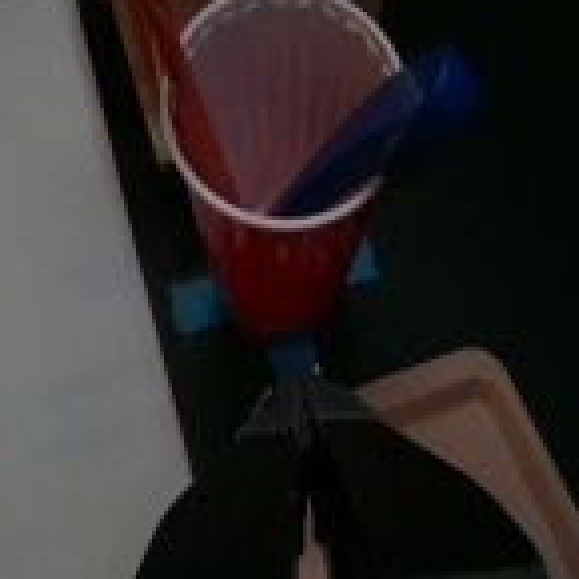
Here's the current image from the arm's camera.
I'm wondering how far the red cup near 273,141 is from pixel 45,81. 6.5 inches
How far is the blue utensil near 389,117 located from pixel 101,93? 9.5 inches
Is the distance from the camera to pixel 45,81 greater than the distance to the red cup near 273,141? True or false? true
